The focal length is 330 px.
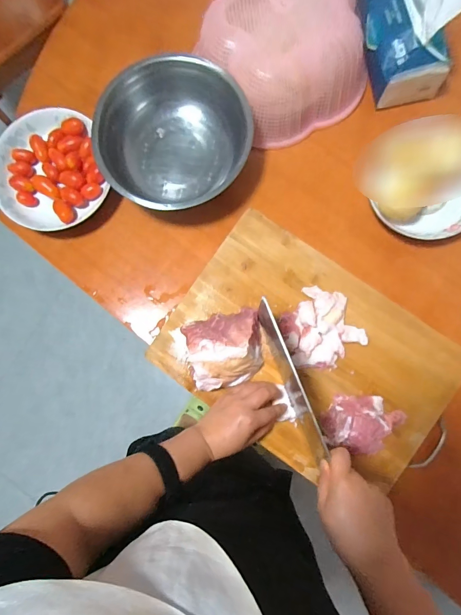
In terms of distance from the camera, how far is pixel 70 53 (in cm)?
59.0

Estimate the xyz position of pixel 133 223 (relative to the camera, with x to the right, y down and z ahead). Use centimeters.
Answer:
(-15.2, -12.5, 53.3)

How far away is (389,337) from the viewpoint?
1.546 ft

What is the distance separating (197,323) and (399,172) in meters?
0.354

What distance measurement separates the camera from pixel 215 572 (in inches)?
6.95

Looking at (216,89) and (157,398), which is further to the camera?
(157,398)

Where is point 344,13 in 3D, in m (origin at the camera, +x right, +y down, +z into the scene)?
(0.151, -0.385, 0.500)

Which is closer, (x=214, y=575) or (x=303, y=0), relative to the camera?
(x=214, y=575)

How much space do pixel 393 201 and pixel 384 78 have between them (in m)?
0.175

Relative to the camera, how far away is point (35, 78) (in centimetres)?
57.9

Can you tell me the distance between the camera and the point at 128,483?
0.293 m

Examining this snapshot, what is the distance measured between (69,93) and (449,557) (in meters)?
0.931

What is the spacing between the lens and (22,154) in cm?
54.3

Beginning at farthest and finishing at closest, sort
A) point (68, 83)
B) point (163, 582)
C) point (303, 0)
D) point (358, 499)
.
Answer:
point (68, 83)
point (303, 0)
point (358, 499)
point (163, 582)

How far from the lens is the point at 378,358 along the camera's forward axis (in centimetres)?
46.8

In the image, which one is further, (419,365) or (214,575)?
(419,365)

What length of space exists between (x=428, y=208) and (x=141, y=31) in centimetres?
54.3

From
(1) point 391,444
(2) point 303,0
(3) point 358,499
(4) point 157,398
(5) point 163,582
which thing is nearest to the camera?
(5) point 163,582

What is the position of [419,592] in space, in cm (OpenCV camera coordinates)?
(16.2, 24.6, 25.6)

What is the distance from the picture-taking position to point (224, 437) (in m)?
0.398

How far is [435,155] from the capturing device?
480 mm

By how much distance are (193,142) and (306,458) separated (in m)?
0.507

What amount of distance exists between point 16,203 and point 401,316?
0.598 metres
